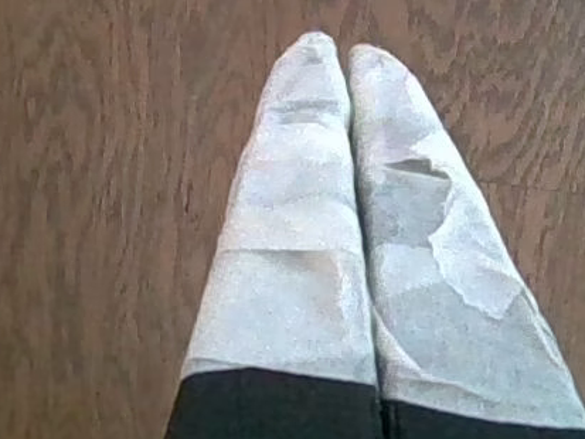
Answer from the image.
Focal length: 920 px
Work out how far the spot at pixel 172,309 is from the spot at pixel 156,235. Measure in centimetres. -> Roughly 5.1cm.
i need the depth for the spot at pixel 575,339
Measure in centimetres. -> About 65.1cm.
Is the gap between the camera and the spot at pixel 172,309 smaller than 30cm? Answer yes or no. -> No
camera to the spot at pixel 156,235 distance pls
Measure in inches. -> 24.7in from the camera.
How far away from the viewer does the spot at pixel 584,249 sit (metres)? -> It's roughly 0.650m from the lens.
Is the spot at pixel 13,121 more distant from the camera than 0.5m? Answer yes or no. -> Yes
